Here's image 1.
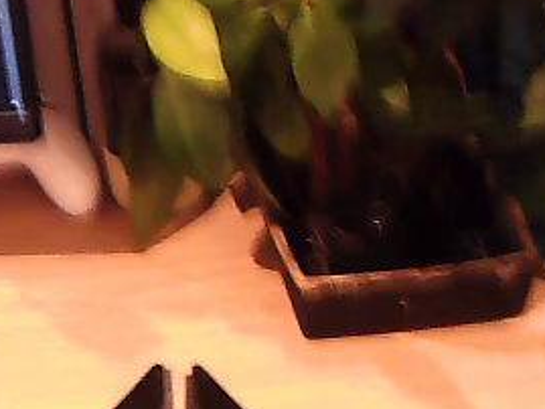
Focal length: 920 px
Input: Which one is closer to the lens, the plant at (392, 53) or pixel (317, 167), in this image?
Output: The closer one is the plant at (392, 53).
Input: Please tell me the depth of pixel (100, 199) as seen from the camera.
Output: 57.9 cm or so.
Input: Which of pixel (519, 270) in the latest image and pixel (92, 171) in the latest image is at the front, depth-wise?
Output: The nearer one is pixel (519, 270) in the latest image.
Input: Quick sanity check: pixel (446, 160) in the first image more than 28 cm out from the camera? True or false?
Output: True
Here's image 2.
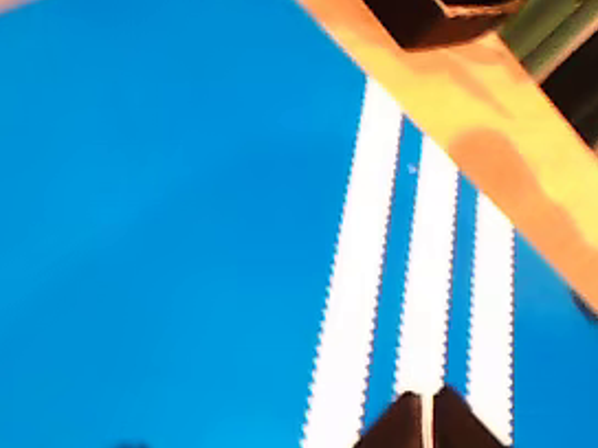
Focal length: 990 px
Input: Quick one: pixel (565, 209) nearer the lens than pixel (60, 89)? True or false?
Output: False
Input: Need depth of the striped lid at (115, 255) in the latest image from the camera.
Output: The depth is 22.9 cm.
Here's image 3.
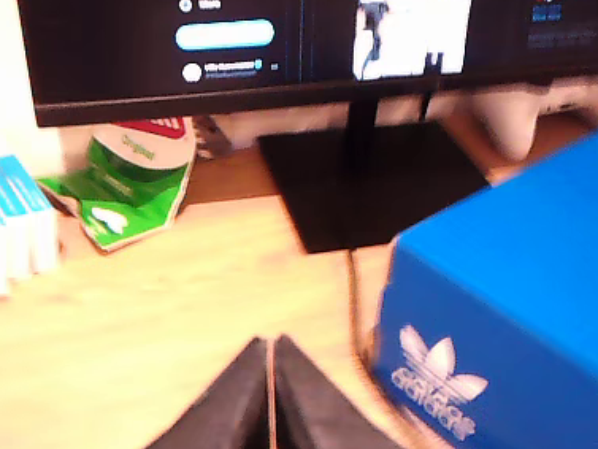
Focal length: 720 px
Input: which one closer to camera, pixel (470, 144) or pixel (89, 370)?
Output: I'd say pixel (89, 370).
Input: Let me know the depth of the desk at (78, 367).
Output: Its depth is about 45.0 cm.
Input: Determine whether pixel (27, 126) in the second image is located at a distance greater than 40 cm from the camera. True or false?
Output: False
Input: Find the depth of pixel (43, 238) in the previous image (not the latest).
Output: Looks like 22.2 cm.
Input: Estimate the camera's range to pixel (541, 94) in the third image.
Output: That's 69.6 cm.
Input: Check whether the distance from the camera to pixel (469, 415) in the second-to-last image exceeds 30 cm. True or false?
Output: False
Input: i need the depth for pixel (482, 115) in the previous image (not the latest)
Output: It's 64.9 cm away.
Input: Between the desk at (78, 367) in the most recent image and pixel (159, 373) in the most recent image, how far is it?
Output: That's roughly 5.2 cm.
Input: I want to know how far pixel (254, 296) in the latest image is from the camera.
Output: 51.2 cm from the camera.
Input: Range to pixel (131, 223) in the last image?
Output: About 55.7 cm.
